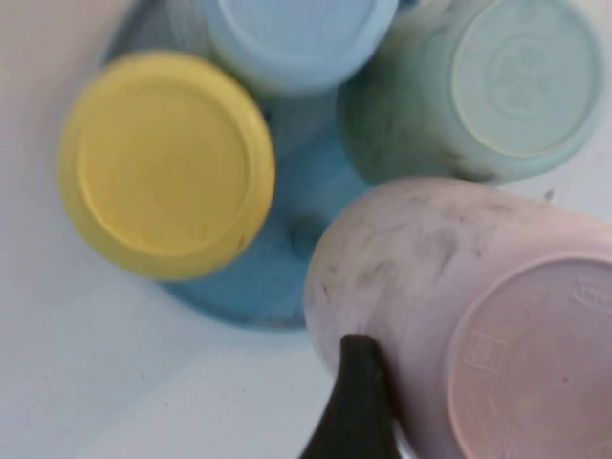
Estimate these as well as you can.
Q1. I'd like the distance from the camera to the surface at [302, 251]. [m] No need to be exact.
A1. ~0.30 meters

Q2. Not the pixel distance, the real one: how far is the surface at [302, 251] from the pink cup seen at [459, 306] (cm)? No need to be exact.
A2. ~21 centimeters

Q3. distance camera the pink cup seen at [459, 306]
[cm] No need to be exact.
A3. ~10 centimeters

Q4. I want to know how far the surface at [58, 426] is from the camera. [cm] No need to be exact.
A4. ~30 centimeters

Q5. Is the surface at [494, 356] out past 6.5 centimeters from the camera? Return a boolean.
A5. true

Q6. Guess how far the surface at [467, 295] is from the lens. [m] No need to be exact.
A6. ~0.10 meters

